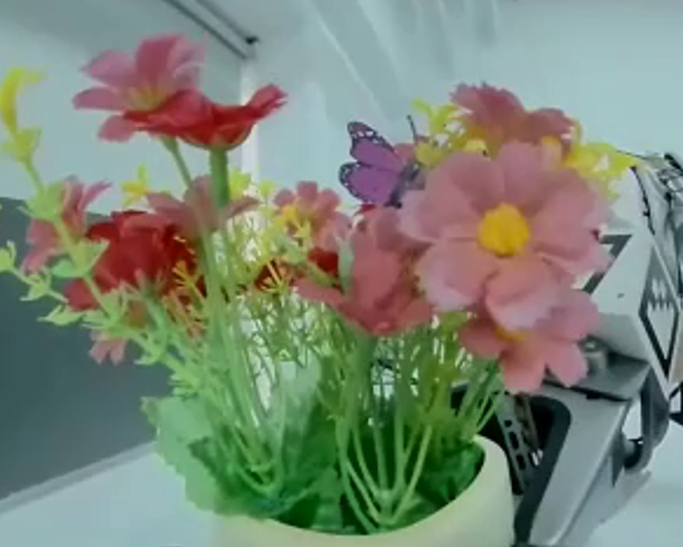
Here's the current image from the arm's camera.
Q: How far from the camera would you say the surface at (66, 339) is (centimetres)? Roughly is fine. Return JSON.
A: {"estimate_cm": 27}
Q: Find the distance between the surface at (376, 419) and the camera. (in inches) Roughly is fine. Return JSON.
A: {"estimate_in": 4}
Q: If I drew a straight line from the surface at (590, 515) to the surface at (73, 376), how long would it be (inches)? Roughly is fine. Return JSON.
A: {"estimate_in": 15}
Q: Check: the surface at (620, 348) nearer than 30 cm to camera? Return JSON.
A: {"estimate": true}
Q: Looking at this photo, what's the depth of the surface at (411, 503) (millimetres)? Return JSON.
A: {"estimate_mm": 85}
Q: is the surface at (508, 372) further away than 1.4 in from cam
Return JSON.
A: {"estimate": true}
